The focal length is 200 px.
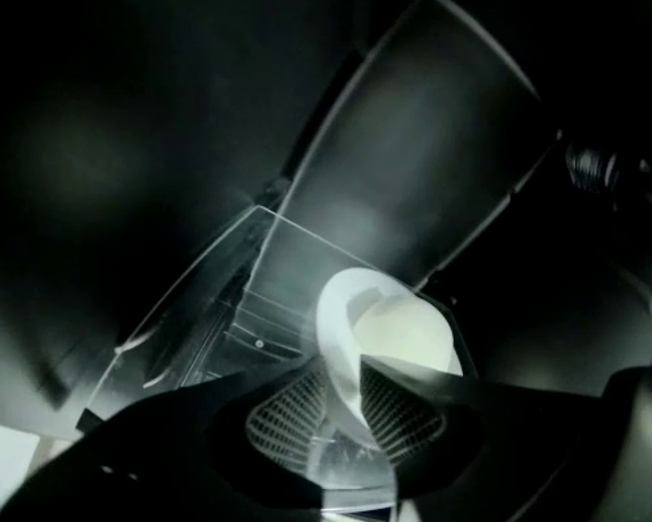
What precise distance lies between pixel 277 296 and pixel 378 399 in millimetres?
322

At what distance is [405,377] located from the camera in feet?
0.251

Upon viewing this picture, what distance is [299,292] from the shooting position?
1.220 feet

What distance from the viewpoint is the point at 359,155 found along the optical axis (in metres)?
0.233

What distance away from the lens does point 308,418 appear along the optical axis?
89 millimetres

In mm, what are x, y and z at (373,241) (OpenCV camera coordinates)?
(74, -31, 304)

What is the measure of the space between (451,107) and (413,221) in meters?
0.164

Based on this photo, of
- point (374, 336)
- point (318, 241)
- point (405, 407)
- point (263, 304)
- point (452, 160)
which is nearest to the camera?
point (405, 407)

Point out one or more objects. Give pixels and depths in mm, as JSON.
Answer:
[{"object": "plate", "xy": [410, 332], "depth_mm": 125}]

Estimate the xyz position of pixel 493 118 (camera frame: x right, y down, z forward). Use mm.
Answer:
(219, -189, 176)

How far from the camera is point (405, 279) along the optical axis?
344 mm

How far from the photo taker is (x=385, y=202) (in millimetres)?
266

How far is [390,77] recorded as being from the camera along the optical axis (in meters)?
0.174

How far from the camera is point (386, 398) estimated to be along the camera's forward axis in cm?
8.0

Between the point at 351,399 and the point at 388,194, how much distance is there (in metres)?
0.244

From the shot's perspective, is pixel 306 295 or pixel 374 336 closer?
pixel 374 336

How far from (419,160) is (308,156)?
0.476 feet

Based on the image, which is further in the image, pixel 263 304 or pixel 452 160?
pixel 263 304
